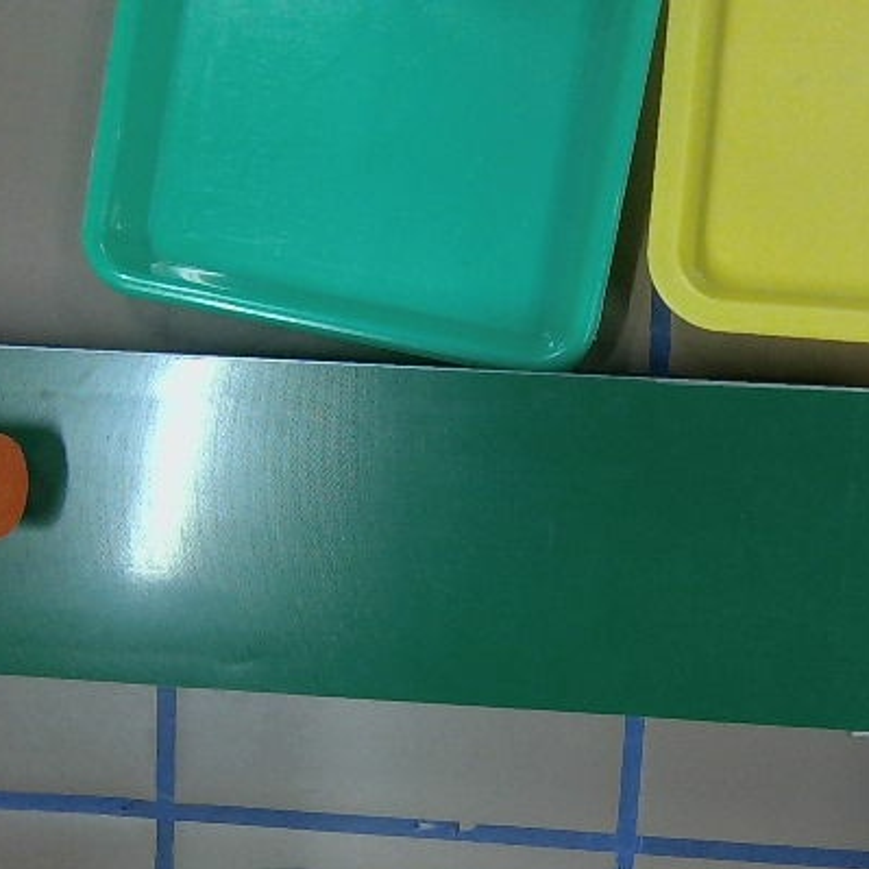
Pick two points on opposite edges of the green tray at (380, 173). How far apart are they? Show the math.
Real size ≈ 25.3 cm
Opposite edges: (103, 111), (624, 191)
Size in the image = √((624 − 103)² + (191 − 111)²) = 527 px
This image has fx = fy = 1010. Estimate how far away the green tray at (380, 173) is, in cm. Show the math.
Distance = focal length × real size / size in the image = 1010 × 25.3 / 527 = 48.5 cm
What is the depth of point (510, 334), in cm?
49.8
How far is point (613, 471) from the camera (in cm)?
43.9
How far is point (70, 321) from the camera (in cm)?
51.6
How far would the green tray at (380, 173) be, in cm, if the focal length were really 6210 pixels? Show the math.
Distance = focal length × real size / size in the image = 6210 × 25.3 / 527 = 298.1 cm
